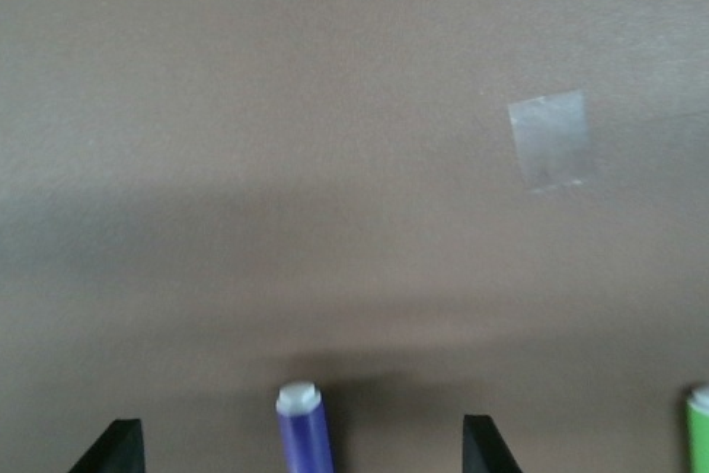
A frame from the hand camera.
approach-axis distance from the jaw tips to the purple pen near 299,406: 27 mm
